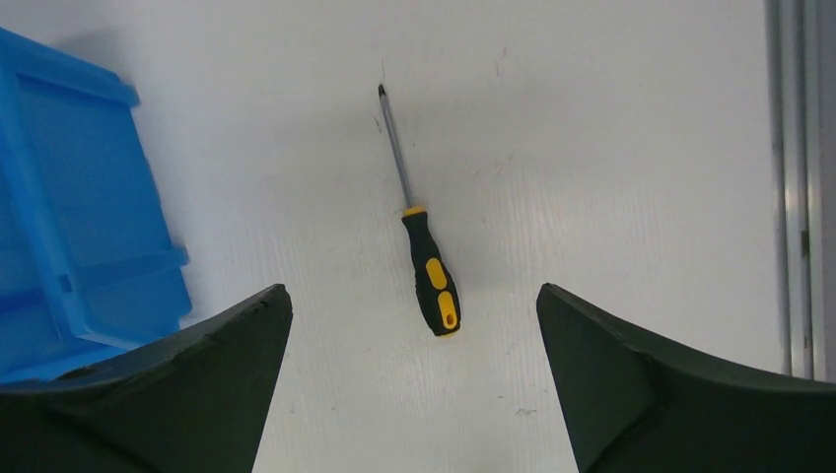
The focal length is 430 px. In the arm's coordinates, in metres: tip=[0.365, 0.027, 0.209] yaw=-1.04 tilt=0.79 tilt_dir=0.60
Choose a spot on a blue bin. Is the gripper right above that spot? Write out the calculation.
Blue bin: at (94, 296)
Spot straight below the gripper: (434, 242)
Offset right in the image ~ -0.207 m
Offset up in the image ~ -0.026 m
Image right, in the arm's axes = (cos(yaw), sin(yaw)) = (cos(-1.04), sin(-1.04)) = (0.506, -0.862)
Image up, in the arm's axes = (-sin(yaw), cos(yaw)) = (0.862, 0.506)
Move = offset right * image right + offset up * image up = -0.207 * (0.506, -0.862) + (-0.026) * (0.862, 0.506) = (-0.127, 0.165) m
Goal = tip + move = (0.365, 0.027) + (-0.127, 0.165) = (0.238, 0.192) m
Distance to move = sqrt((-0.127)**2 + 0.165**2) = 0.208 m
Lined up (within 0.02 m)? 0.208 >= 0.02, so no
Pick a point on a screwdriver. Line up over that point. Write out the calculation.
Screwdriver: at (437, 293)
Spot straight below the gripper: (434, 242)
Offset right in the image ~ 0.002 m
Offset up in the image ~ -0.037 m
Image right, in the arm's axes = (cos(yaw), sin(yaw)) = (cos(-1.04), sin(-1.04)) = (0.506, -0.862)
Image up, in the arm's axes = (-sin(yaw), cos(yaw)) = (0.862, 0.506)
Move = offset right * image right + offset up * image up = 0.002 * (0.506, -0.862) + (-0.037) * (0.862, 0.506) = (-0.031, -0.020) m
Goal = tip + move = (0.365, 0.027) + (-0.031, -0.020) = (0.334, 0.007) m
Distance to move = sqrt((-0.031)**2 + (-0.020)**2) = 0.037 m
Lined up to begin with (within 0.02 m)? 0.037 >= 0.02, so no
